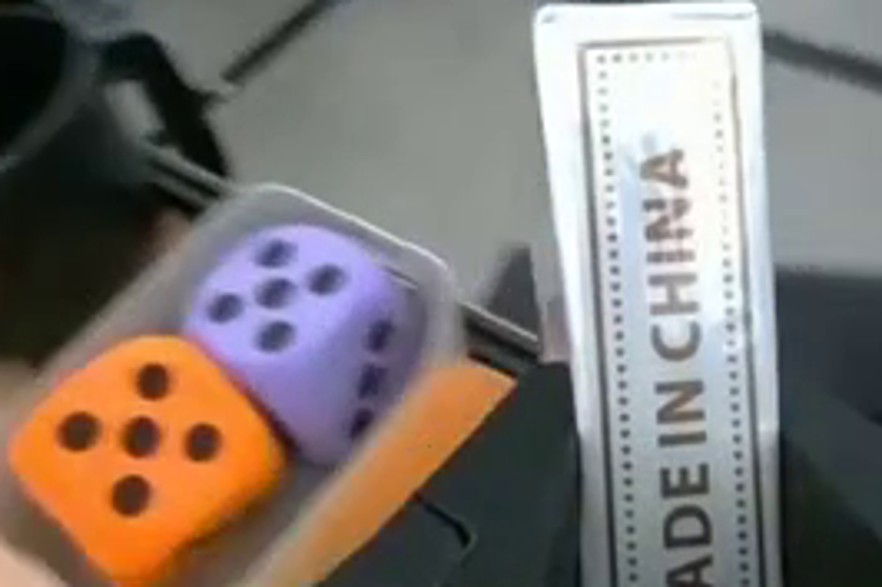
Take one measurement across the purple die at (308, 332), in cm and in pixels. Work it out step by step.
True size: about 7.7 cm
Edge pixels: (249, 392), (380, 261)
Size in the image = sqrt((380 - 249)^2 + (392 - 261)^2) = 185 px
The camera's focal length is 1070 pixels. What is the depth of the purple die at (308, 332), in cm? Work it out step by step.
Depth = focal length * true size / size in the image = 1070 * 7.7 / 185 = 44.5 cm
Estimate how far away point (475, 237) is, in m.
1.720
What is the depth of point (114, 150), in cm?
53.6
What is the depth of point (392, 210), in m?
1.790
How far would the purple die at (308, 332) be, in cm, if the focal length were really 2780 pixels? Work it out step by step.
Depth = focal length * true size / size in the image = 2780 * 7.7 / 185 = 115.7 cm
